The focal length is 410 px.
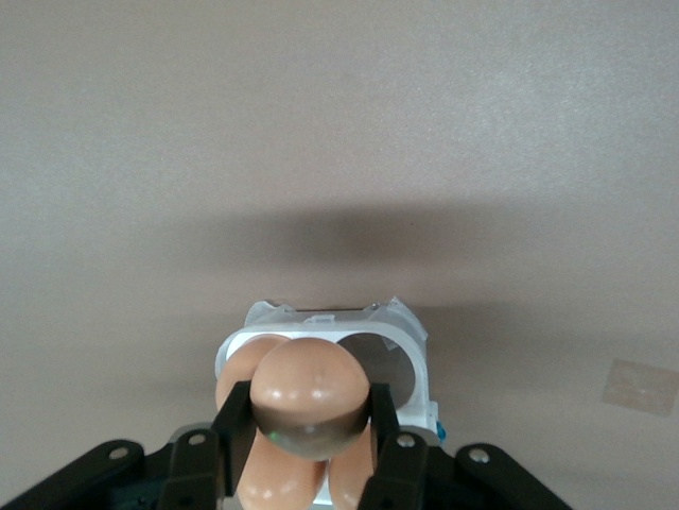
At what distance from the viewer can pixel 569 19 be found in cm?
16.9

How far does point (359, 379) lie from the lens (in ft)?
0.462

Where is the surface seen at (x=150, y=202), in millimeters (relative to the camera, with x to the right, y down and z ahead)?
(-109, -31, 233)

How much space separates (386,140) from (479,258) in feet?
0.234

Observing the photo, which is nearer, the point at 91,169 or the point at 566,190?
the point at 566,190

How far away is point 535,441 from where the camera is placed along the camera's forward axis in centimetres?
20.5

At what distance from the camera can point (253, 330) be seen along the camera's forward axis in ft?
0.616

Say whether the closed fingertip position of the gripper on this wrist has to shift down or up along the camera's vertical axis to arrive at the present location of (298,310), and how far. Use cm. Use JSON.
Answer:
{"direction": "up", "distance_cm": 3.0}

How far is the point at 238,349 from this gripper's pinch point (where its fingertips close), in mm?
42

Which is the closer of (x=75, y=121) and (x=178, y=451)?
(x=178, y=451)

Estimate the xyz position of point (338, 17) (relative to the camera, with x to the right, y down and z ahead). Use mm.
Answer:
(-2, -112, 190)

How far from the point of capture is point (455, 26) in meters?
0.180

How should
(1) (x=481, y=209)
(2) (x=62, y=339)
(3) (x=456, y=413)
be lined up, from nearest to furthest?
(1) (x=481, y=209) → (3) (x=456, y=413) → (2) (x=62, y=339)

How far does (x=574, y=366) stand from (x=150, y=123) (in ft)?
0.824

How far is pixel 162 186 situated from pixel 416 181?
140mm

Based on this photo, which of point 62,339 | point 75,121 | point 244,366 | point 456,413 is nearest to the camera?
point 244,366

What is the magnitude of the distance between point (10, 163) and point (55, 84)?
2.38 inches

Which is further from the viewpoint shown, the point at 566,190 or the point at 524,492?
the point at 566,190

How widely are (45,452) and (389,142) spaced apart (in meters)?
0.317

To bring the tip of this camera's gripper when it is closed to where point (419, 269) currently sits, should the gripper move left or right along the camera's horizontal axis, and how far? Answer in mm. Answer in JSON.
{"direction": "right", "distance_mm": 49}

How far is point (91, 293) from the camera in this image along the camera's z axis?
0.835 feet

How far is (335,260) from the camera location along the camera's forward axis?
0.213m

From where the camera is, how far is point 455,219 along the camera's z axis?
0.195m

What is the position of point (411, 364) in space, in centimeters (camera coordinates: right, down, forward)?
(3.1, 4.9, 18.5)

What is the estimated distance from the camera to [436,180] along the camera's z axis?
0.194m

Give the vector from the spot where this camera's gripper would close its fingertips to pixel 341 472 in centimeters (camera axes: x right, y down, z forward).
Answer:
(1.0, 3.3, 1.3)

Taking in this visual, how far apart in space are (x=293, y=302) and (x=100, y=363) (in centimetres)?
14.3
